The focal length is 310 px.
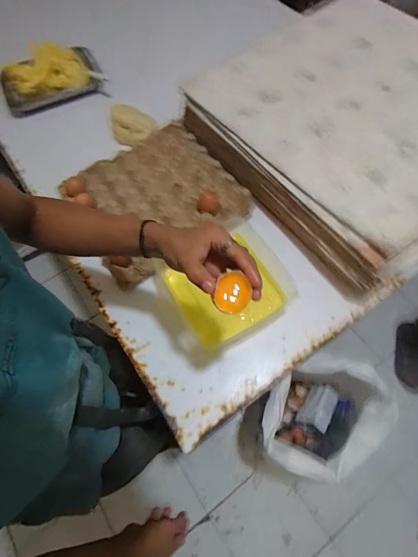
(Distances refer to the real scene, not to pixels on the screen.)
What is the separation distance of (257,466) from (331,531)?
0.959 ft

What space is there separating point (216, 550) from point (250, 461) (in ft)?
0.94

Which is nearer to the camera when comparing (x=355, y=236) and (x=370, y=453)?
(x=355, y=236)

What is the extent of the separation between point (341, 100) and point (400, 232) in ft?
1.07

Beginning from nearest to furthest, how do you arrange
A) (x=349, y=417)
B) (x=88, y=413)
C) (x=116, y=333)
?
(x=88, y=413), (x=116, y=333), (x=349, y=417)

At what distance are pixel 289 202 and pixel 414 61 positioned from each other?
0.43m

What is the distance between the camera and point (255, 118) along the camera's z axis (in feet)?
2.12

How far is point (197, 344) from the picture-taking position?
55.5 centimetres

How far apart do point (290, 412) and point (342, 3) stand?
3.877ft

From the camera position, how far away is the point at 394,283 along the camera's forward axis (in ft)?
1.98

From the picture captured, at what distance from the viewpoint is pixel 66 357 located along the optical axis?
386 mm

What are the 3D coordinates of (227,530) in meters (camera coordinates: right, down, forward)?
(0.062, 0.861, 1.075)

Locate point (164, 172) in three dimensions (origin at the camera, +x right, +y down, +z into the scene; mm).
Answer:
(-98, -232, 688)

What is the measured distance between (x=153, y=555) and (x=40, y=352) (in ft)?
1.33

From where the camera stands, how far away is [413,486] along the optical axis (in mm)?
1135

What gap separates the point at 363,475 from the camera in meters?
1.16

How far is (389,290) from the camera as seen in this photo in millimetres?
603

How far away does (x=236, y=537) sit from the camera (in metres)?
1.07

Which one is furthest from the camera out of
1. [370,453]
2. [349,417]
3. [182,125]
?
[370,453]

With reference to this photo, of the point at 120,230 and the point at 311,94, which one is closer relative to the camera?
the point at 120,230

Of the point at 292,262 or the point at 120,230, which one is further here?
the point at 292,262

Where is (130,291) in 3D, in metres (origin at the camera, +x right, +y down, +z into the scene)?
(-0.152, 0.025, 0.610)

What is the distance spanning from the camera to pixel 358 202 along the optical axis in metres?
0.54
